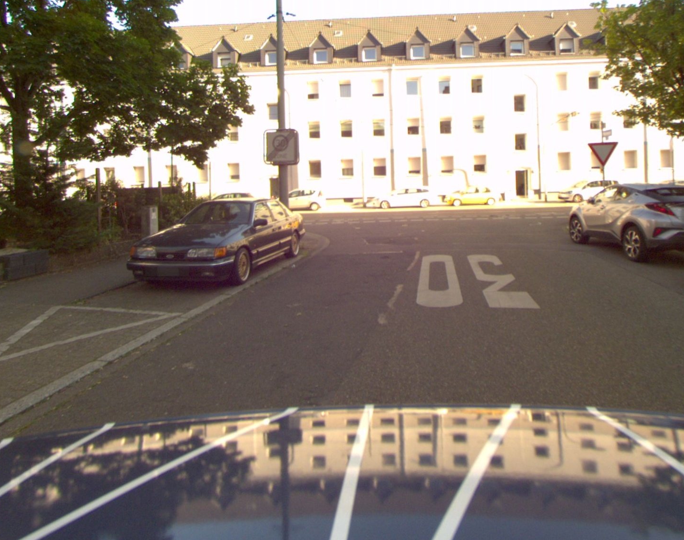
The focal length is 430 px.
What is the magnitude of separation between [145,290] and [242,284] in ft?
4.87

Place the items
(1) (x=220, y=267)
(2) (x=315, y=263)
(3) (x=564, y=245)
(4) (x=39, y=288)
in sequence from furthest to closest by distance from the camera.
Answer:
(3) (x=564, y=245) > (2) (x=315, y=263) > (4) (x=39, y=288) > (1) (x=220, y=267)

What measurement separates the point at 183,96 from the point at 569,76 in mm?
30577

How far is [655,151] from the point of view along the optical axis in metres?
30.3

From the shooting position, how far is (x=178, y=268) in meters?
6.80

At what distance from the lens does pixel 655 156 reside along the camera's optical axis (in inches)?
1198

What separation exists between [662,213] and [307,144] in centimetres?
2829

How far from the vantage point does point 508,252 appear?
33.2 ft

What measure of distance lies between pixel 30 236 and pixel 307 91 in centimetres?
2731

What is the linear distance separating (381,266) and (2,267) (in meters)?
6.55

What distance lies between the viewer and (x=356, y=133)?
106 feet

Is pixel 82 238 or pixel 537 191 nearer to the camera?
pixel 82 238

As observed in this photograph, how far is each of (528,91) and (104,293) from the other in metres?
32.3

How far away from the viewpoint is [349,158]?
107 feet

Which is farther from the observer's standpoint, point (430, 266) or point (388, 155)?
point (388, 155)

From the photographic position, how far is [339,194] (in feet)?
110

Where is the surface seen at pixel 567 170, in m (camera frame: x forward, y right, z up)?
(31.34, 17.37, 7.52)

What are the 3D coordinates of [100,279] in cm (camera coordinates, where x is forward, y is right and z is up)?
(878, -456, -10)

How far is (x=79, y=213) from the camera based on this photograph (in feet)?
28.2

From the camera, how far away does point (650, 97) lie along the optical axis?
48.8ft

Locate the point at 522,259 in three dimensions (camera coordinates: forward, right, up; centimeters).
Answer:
(931, 398, 25)

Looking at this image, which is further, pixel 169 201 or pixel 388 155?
pixel 388 155

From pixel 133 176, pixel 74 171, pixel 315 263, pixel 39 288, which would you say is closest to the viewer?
pixel 39 288
